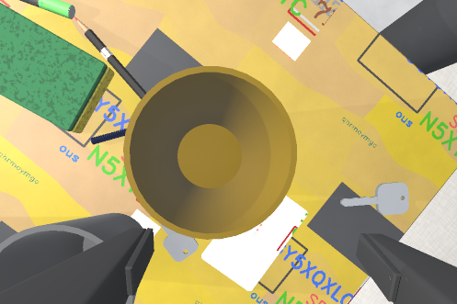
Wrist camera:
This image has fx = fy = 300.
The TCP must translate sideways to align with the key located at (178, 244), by 51 mm to the left.
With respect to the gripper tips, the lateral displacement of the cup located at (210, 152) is 25 mm to the left.
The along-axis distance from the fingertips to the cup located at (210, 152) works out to 155 mm.
